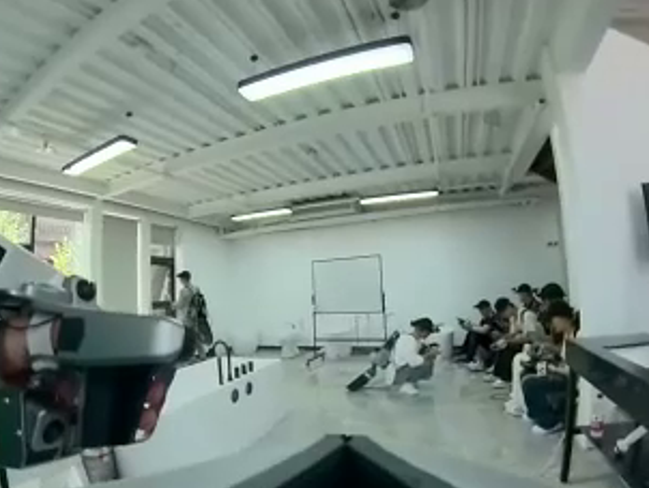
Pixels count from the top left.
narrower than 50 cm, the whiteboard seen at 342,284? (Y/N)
N
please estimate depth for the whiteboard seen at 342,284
4919 mm
